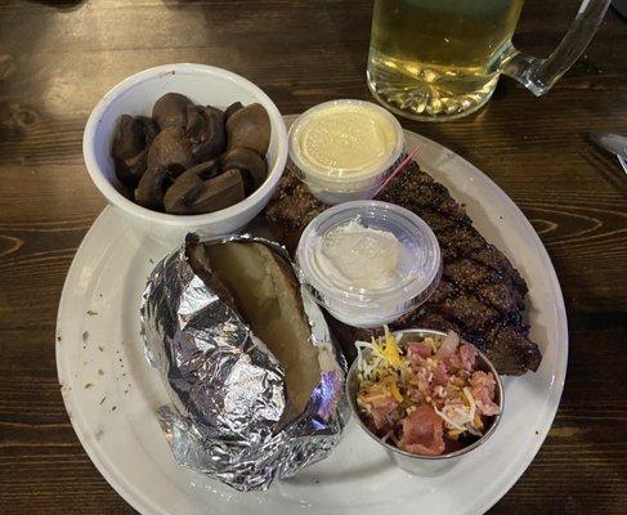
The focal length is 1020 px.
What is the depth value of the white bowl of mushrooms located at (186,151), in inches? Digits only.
21.0
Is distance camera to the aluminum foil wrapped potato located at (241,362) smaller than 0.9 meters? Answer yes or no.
Yes
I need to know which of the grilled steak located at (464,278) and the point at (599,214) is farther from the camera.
point at (599,214)
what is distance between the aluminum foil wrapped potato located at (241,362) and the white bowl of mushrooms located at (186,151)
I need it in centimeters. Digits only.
12.3
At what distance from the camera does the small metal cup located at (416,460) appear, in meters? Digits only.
0.465
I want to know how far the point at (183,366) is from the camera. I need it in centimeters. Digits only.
48.4
